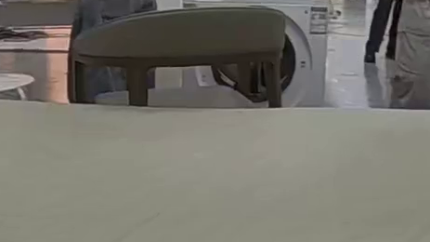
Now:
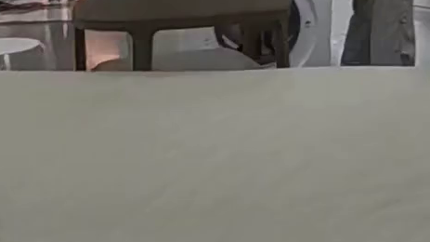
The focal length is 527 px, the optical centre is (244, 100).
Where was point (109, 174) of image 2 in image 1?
[100, 202]
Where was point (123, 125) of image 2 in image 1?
[116, 157]
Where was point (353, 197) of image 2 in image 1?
[326, 231]
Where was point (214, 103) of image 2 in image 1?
[203, 140]
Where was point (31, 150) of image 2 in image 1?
[28, 177]
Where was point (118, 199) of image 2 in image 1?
[108, 226]
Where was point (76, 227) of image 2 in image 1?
out of view
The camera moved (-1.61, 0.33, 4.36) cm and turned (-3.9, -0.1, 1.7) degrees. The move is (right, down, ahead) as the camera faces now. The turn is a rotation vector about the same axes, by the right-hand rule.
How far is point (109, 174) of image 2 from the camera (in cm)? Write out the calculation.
In image 1: (100, 202)
Lens distortion: too large to triangulate
Depth by eye ≈ 57.7 cm
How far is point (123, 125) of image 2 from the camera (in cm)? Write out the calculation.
In image 1: (116, 157)
Lens distortion: small
Corrected for the turn = (116, 157) rotated by (3.9, 0.1, -1.7) degrees = (119, 125)
Disparity in x = 119 − 123 = -4 px, too small to triangulate
Depth by eye ≈ 72.4 cm
